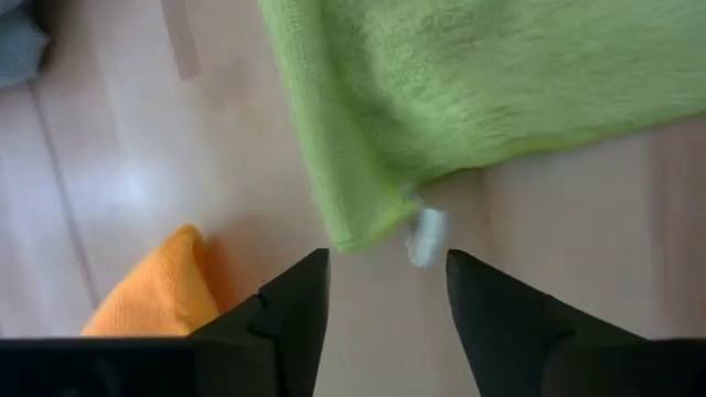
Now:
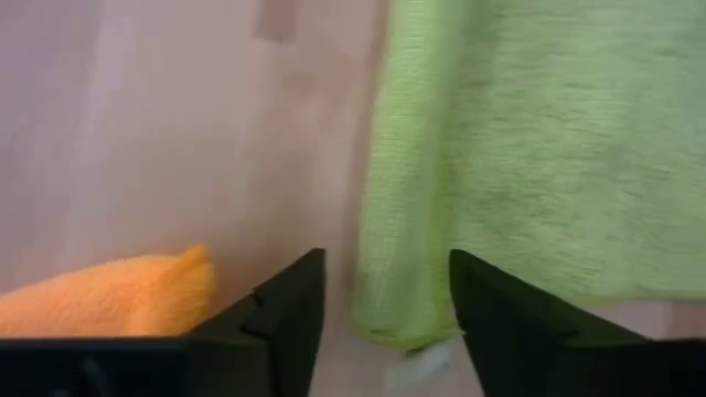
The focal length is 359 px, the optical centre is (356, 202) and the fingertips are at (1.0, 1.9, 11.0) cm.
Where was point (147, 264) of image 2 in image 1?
[155, 254]
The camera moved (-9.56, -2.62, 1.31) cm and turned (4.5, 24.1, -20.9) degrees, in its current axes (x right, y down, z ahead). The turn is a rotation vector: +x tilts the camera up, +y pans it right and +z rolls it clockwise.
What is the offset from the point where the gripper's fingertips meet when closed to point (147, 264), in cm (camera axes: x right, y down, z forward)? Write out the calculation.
Same point in image 1: (155, 254)
Lens distortion: small
With the camera's turn undone = (155, 254) rotated by (-4.5, -24.1, 20.9) degrees = (-143, 166)
Disparity in x = -143 − 147 = -290 px
Pixels from centre = -143 − 356 = -499 px
Depth = (focal length × move right − pixels from centre × move ahead) / disparity = (359 × (-9.56) − (-499) × 1.31) / (-290) = (-3432.04 − (-653.69)) / (-290) = -2778.35 / (-290) = 9.6 cm
Right of the camera = (x − centre x) × depth / focal length = (147 − 356) × 9.6 / 359 = -5.6 cm
Down from the camera = (y − centre y) × depth / focal length = (264 − 202) × 9.6 / 359 = 1.7 cm
Offset = (right, down, depth) − fingertips = (-5.6, 1.7, 9.6) − (1.0, 1.9, 11.0) = (-6.6, -0.2, -1.4) cm
Between the fingers? no
